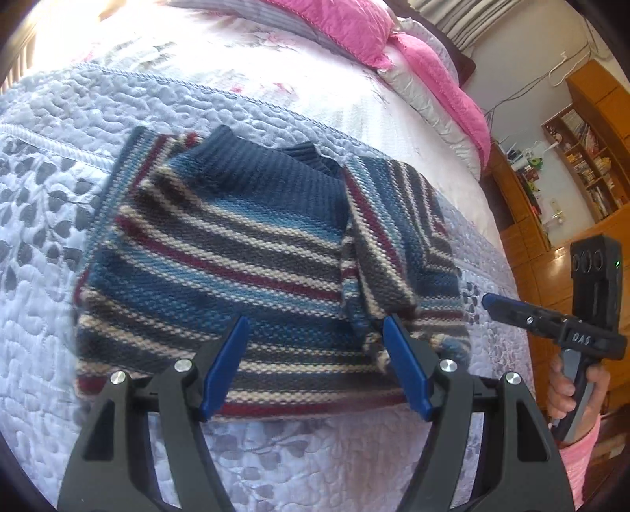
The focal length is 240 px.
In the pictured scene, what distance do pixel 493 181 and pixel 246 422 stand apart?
88.21 inches

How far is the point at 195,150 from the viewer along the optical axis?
7.11 inches

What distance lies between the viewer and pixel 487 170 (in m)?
1.606

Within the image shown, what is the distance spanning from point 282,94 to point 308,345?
34.1 cm

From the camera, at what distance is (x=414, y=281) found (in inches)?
8.11

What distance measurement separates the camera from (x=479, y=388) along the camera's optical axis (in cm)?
6.4

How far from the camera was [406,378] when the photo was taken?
8.2 cm

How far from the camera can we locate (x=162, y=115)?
0.681ft

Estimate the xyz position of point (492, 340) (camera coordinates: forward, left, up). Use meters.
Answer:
(0.401, -0.386, -0.176)

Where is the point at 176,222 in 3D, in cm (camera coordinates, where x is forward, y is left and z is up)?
(17.0, 11.3, 2.9)

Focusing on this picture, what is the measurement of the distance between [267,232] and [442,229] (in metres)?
0.197

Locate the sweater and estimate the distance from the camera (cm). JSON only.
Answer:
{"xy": [221, 252], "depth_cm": 18.3}

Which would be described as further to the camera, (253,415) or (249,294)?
(249,294)

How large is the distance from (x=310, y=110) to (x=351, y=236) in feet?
0.745

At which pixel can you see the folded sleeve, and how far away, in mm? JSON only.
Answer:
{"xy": [393, 244], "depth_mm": 201}

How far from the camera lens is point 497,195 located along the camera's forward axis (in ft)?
4.989

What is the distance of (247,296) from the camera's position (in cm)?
17.8

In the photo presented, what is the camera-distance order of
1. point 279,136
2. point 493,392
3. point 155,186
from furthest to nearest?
point 279,136 > point 155,186 > point 493,392

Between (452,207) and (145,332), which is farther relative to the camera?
(452,207)
